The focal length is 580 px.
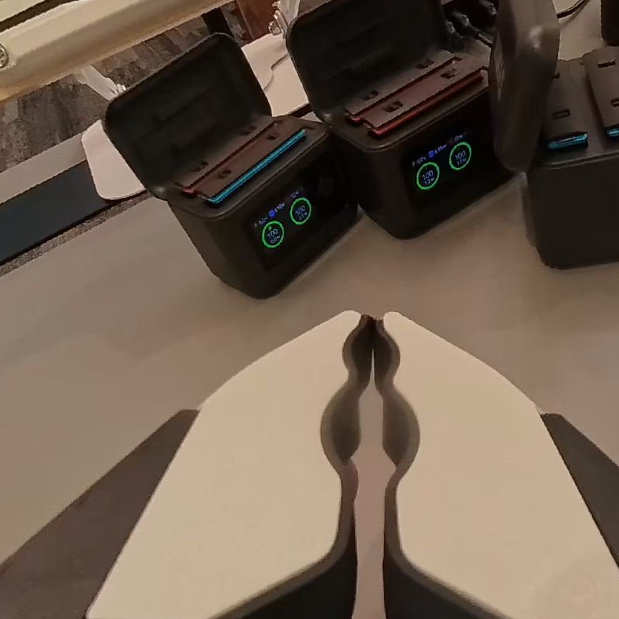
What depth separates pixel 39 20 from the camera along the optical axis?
31.5cm

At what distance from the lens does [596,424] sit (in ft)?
0.57

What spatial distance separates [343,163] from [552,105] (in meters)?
0.10

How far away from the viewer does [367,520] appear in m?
0.18

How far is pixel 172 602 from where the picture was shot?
2.55 inches

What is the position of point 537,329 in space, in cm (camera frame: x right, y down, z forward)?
(8.7, 0.8, 20.8)

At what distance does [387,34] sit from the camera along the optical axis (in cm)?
28.0

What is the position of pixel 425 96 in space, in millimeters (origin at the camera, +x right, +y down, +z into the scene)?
(52, -89, 249)

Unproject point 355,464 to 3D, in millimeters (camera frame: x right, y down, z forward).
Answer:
(17, 55, 196)

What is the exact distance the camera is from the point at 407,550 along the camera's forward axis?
6.8 cm

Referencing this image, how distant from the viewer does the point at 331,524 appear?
7.3cm

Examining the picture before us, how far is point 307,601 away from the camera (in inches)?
2.58

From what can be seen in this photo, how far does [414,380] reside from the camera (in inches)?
3.92
